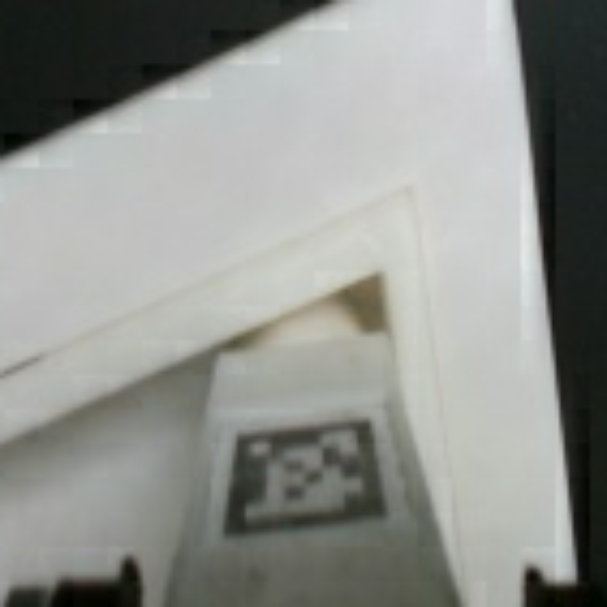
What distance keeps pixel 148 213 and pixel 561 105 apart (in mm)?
87

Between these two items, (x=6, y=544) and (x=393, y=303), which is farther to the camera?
(x=6, y=544)

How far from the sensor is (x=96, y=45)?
142 mm

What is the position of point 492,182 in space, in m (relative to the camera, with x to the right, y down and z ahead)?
(0.032, -0.012, 0.117)

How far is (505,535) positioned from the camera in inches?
4.95

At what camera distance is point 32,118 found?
0.471 ft

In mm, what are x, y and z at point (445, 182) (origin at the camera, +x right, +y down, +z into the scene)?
(24, -12, 117)

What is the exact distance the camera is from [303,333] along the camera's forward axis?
0.13 meters

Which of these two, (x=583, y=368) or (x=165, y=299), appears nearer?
(x=165, y=299)

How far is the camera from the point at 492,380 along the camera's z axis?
12.2 centimetres

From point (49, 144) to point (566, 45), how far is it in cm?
10.3

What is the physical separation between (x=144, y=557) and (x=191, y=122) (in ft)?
0.22

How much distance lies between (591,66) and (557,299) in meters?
0.03

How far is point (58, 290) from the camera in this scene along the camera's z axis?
0.12 m

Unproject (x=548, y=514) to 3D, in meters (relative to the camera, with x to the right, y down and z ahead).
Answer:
(0.044, 0.021, 0.125)

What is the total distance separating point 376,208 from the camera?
0.12 metres

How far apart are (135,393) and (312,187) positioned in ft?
0.18

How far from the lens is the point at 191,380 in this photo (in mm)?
151

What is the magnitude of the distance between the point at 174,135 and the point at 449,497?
2.41 inches

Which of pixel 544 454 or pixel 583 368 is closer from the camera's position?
pixel 544 454

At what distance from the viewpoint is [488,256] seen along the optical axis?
0.12 meters
